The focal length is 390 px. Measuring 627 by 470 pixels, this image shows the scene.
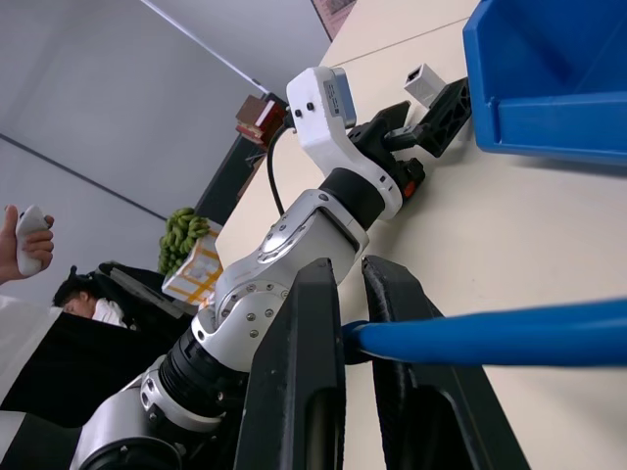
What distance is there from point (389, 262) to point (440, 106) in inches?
8.82

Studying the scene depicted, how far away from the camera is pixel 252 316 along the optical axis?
0.243 metres

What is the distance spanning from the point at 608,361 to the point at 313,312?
0.138 ft

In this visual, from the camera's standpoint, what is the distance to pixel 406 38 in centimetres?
45.5

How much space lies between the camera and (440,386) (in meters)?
0.059

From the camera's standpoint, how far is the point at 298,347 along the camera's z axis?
0.063 meters

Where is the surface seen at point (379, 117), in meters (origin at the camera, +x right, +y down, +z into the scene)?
(0.054, -0.089, 0.293)

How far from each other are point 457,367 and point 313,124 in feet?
0.740

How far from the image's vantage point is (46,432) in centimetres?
26.4

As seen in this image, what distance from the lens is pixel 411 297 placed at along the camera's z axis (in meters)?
0.075

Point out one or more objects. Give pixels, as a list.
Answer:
- blue cable (490,334)

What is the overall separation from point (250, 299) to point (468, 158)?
179mm

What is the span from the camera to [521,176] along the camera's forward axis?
227 millimetres

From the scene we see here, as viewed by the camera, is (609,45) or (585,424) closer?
(585,424)

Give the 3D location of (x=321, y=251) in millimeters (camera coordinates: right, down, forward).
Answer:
(8, 11, 249)

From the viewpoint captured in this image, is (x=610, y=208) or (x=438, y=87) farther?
(x=438, y=87)

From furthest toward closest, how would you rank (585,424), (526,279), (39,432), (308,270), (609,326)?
(39,432)
(526,279)
(585,424)
(308,270)
(609,326)

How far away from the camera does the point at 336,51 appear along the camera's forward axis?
26.66 inches
